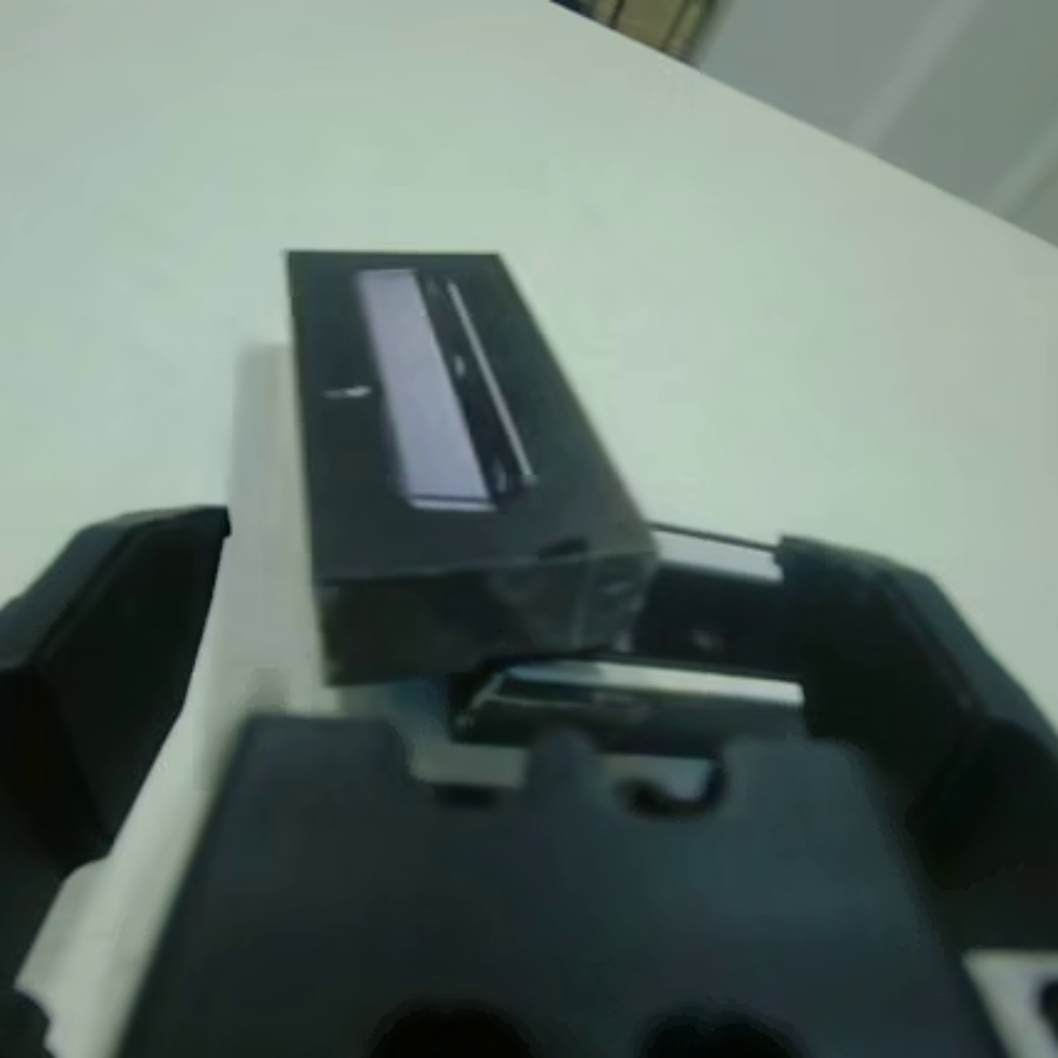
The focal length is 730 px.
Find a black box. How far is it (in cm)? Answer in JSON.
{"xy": [480, 532], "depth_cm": 11.5}
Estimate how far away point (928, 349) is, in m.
0.373
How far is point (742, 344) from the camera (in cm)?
29.2
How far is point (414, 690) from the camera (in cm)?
14.0
